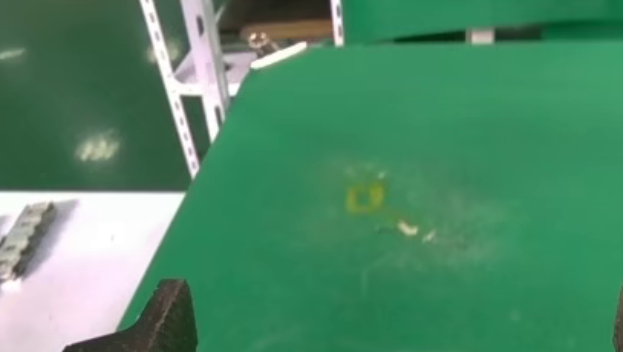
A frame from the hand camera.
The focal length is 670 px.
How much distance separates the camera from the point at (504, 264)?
50.8 centimeters
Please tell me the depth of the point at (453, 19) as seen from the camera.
145.2 centimeters
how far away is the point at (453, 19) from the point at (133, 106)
136.9 centimeters
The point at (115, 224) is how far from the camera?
81.7 centimeters
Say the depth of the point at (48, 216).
82.8 centimeters
